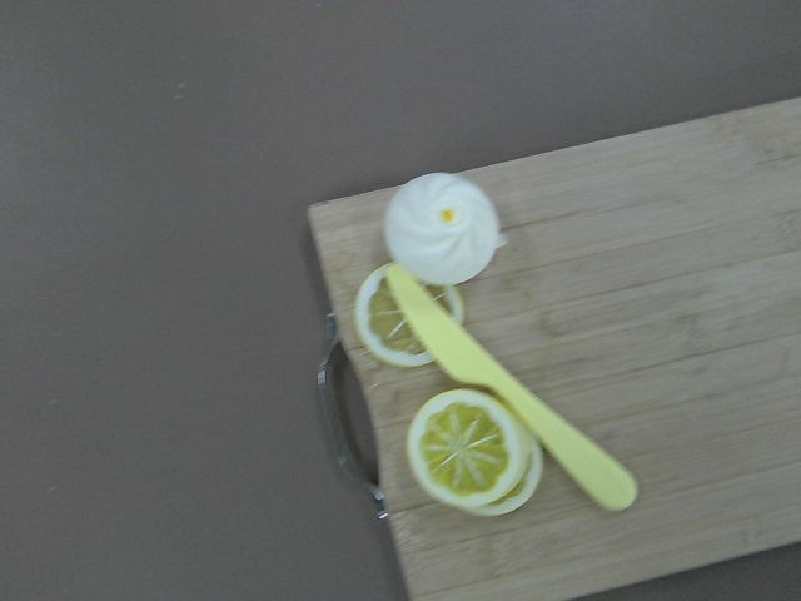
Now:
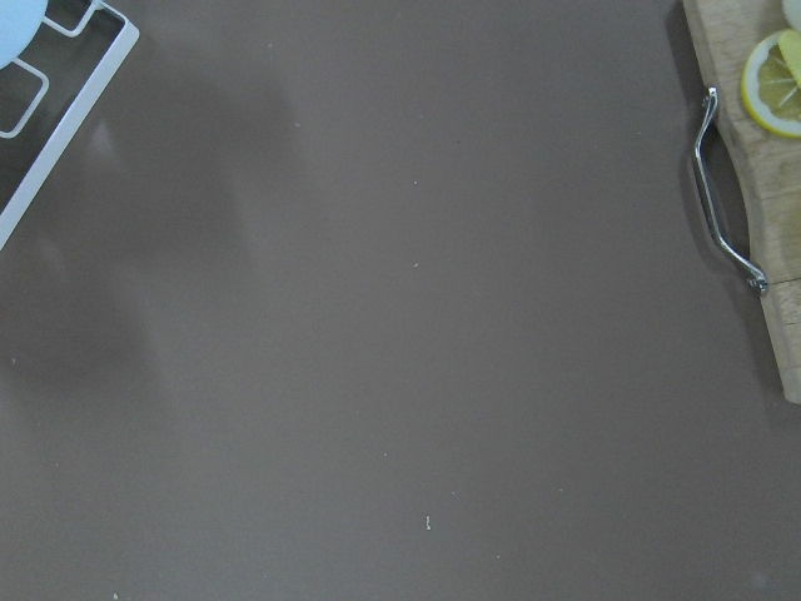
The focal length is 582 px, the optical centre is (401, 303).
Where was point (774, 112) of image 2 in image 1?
[385, 342]
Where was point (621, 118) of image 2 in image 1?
[255, 341]
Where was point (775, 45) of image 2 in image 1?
[384, 277]
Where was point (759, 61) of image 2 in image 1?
[369, 292]
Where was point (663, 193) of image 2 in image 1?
[296, 417]
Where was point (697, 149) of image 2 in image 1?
[326, 372]
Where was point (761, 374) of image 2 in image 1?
[392, 598]
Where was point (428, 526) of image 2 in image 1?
out of view
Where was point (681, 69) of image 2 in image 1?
[312, 291]
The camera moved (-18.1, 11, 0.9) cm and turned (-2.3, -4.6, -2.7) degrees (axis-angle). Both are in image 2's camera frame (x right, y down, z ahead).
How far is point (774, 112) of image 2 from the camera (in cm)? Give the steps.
In image 1: (385, 342)
Lens distortion: small
With the camera's turn undone = (385, 342) rotated by (2.3, 4.6, 2.7) degrees = (430, 319)
Disparity in x = 430 - 774 = -344 px
Pixels from centre = 430 - 401 = 29 px
Depth = (focal length * move right - pixels from centre * move ahead) / disparity = (582 * (-18.1) - 29 * 0.9) / (-344) = (-10534.2 - 26.1) / (-344) = -10560.3 / (-344) = 30.7 cm
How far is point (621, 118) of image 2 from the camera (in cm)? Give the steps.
In image 1: (255, 341)
Lens distortion: small
With the camera's turn undone = (255, 341) rotated by (2.3, 4.6, 2.7) degrees = (303, 311)
Disparity in x = 303 - 621 = -318 px
Pixels from centre = 303 - 401 = -98 px
Depth = (focal length * move right - pixels from centre * move ahead) / disparity = (582 * (-18.1) - (-98) * 0.9) / (-318) = (-10534.2 - (-88.2)) / (-318) = -10446 / (-318) = 32.8 cm
